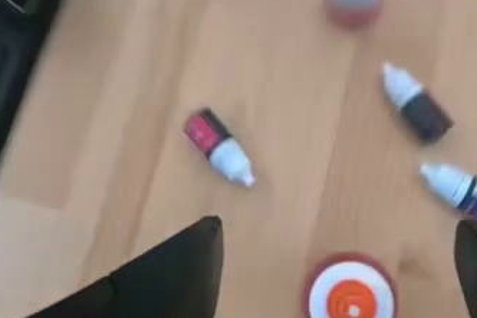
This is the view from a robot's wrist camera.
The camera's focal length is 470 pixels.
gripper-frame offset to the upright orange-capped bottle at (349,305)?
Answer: Right: 1.3 centimeters, down: 9.8 centimeters, forward: 9.8 centimeters.
